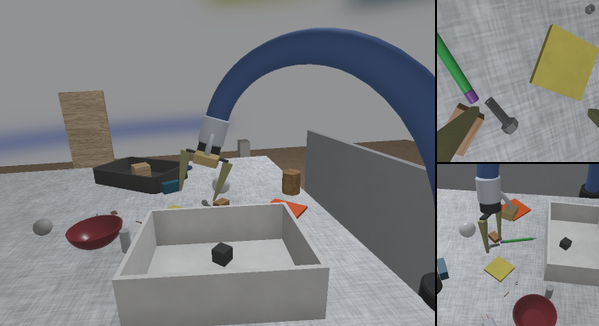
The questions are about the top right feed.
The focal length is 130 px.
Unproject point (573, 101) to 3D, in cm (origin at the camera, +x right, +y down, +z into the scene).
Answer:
(7.0, 2.7, 16.5)

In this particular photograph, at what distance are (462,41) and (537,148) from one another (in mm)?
147

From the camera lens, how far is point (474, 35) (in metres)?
0.128

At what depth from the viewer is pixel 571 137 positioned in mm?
170

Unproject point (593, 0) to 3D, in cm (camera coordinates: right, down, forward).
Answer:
(9.2, -9.7, 15.9)

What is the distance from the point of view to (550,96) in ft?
0.513

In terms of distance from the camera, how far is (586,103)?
171mm

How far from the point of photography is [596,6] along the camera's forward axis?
0.160 m

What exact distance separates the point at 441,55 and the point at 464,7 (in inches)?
2.00

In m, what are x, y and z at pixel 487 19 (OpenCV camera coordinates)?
(-0.031, -0.062, 0.130)

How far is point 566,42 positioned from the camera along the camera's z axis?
5.75 inches

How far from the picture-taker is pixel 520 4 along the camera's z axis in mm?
137

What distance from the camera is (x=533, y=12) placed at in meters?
0.141

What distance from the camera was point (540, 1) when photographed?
5.59 inches
